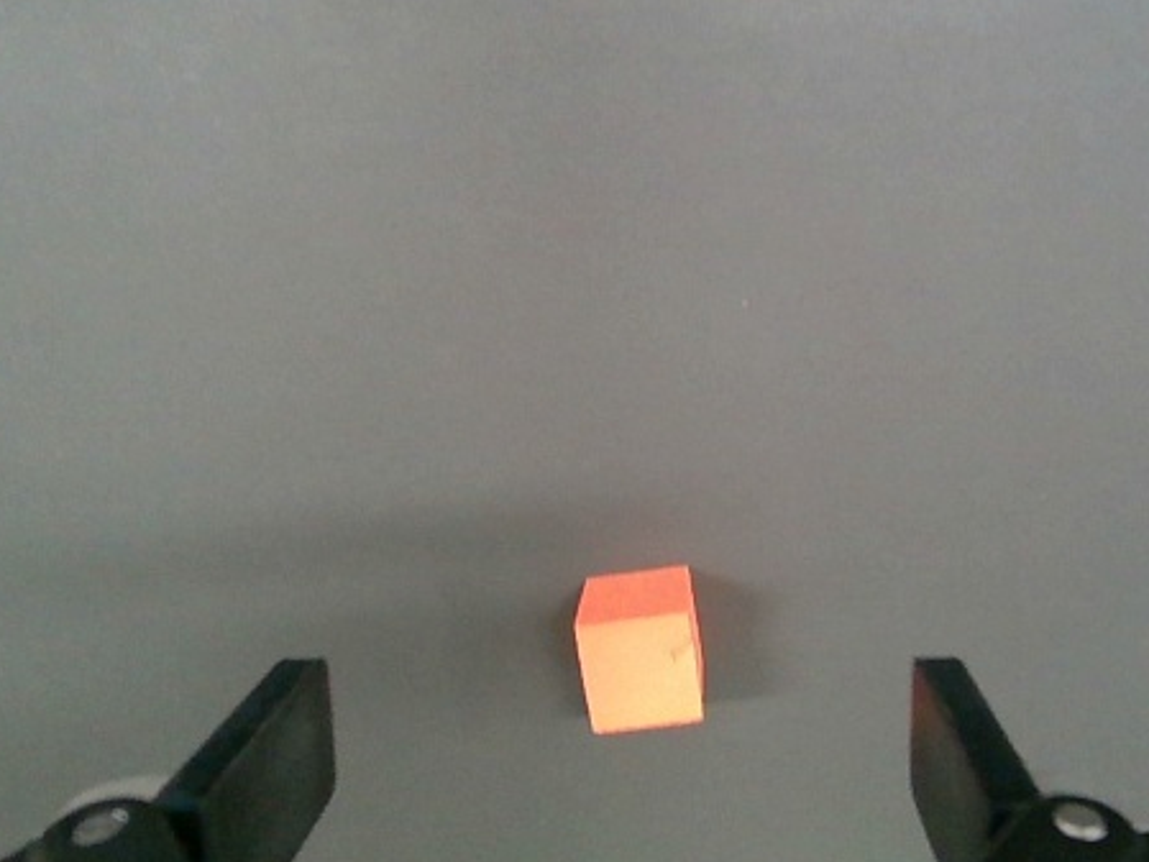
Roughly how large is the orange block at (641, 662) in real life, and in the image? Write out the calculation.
Actual span ~ 8.7 cm
Edge pixels: (629, 571), (650, 730)
Span in the image = sqrt((650 - 629)**2 + (730 - 571)**2) = 160 px
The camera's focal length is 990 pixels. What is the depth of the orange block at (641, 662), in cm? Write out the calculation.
Depth = focal length * actual span / span in the image = 990 * 8.7 / 160 = 53.8 cm
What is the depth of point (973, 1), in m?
0.518
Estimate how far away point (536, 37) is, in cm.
52.6
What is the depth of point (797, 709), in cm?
59.0
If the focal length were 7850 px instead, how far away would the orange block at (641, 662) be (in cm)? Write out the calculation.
Depth = focal length * actual span / span in the image = 7850 * 8.7 / 160 = 426.8 cm
